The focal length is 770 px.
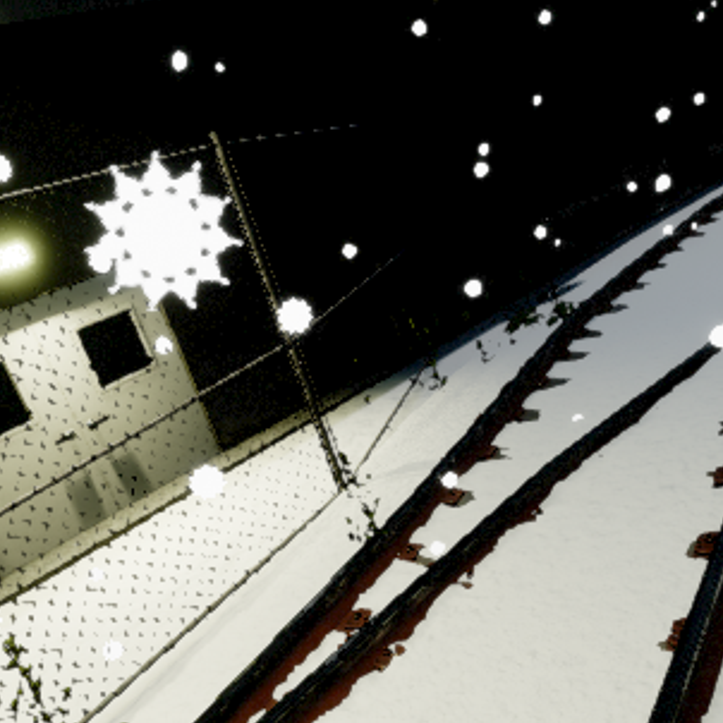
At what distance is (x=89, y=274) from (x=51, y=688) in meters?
4.79

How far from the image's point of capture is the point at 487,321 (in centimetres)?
1205

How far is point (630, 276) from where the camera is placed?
33.2 ft

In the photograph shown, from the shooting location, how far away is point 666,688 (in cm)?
280

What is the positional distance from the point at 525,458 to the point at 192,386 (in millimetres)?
4847

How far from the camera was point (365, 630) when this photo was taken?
3.91 metres

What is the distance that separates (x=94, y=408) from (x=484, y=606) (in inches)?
229

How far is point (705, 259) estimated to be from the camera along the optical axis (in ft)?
33.2

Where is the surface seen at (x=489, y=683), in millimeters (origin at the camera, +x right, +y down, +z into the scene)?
(602, 1529, 3427)

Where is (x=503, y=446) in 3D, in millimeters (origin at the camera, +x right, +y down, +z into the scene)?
(1129, 731, 6163)

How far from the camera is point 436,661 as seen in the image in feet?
12.2

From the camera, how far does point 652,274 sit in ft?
33.4

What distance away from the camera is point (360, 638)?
3.85 metres

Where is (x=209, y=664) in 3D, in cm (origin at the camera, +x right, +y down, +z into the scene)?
(-95, 189, 446)

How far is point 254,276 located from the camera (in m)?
10.0

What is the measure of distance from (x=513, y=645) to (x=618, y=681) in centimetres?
61

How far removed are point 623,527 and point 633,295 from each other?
220 inches
